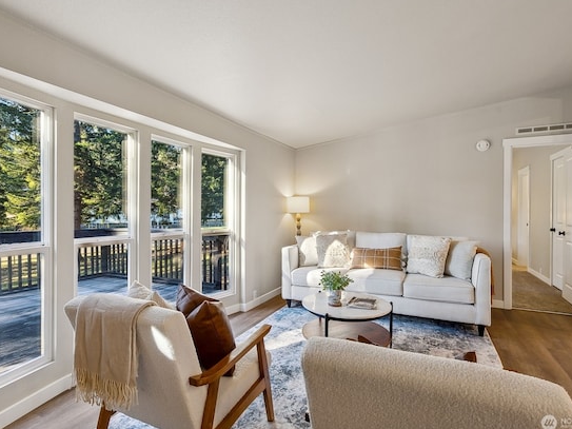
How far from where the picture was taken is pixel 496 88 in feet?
11.7

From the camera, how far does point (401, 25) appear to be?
2.16m

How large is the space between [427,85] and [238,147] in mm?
2208

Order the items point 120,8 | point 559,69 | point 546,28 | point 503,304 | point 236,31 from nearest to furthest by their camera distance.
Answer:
point 120,8 < point 236,31 < point 546,28 < point 559,69 < point 503,304

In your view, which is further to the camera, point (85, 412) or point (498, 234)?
point (498, 234)

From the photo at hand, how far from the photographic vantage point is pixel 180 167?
3.35 metres

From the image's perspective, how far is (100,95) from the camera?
2.24 metres

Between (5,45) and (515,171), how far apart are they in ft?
27.9

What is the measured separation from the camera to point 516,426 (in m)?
0.62

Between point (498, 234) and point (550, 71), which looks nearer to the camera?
point (550, 71)

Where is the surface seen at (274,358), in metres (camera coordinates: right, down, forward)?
(-0.10, 1.23, 2.63)

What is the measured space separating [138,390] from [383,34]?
8.63 ft

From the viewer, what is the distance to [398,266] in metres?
3.81

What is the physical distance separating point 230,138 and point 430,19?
90.2 inches

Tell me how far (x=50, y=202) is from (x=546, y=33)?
3.98 metres

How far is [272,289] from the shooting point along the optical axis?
4.62m

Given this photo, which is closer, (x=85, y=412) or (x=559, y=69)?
(x=85, y=412)

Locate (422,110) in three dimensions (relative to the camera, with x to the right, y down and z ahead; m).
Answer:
(1.80, -1.37, 4.11)

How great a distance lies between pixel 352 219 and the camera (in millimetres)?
4997

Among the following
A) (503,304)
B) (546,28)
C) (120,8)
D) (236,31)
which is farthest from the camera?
(503,304)

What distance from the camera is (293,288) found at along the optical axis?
401 cm

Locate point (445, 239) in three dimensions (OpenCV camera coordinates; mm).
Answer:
(1874, 299, 3680)

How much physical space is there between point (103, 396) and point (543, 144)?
500cm
